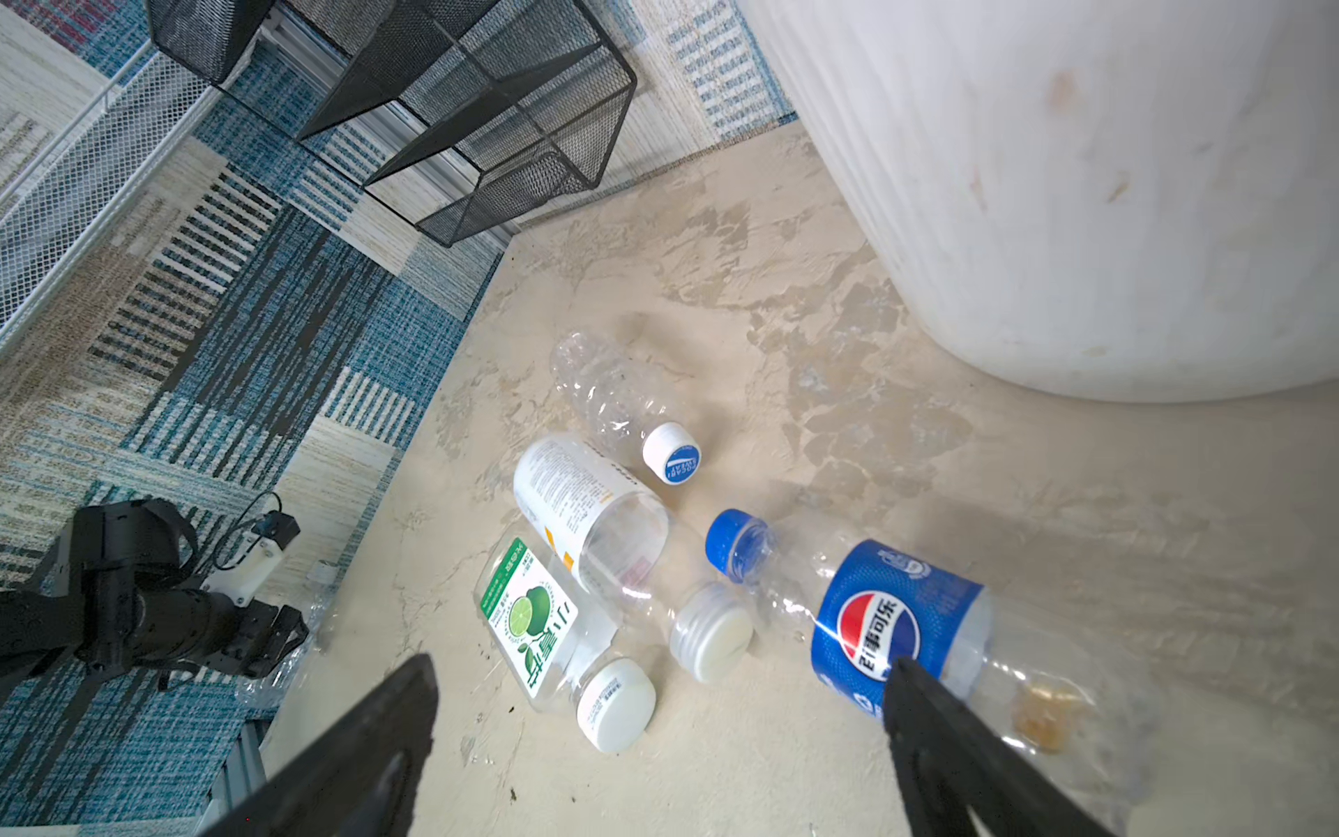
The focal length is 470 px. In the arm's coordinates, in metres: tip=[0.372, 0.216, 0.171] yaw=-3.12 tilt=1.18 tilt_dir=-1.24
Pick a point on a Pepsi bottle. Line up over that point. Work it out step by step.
Pepsi bottle: pixel (890, 623)
Spot straight below the gripper: (888, 729)
Gap right in the image ≈ 0.024 m
Gap up in the image ≈ 0.024 m
Image right, in the arm's axes = (cos(yaw), sin(yaw)) = (cos(-3.12), sin(-3.12)) = (-1.000, -0.022)
Image up, in the arm's axes = (-sin(yaw), cos(yaw)) = (0.022, -1.000)
Move = gap right * image right + gap up * image up = 0.024 * (-1.000, -0.022) + 0.024 * (0.022, -1.000) = (-0.023, -0.025) m
Goal = tip + move = (0.372, 0.216) + (-0.023, -0.025) = (0.349, 0.191) m
Distance to move = sqrt((-0.023)^2 + (-0.025)^2) = 0.034 m
Lined up before moving (within 0.02 m)? 0.034 >= 0.02, so no
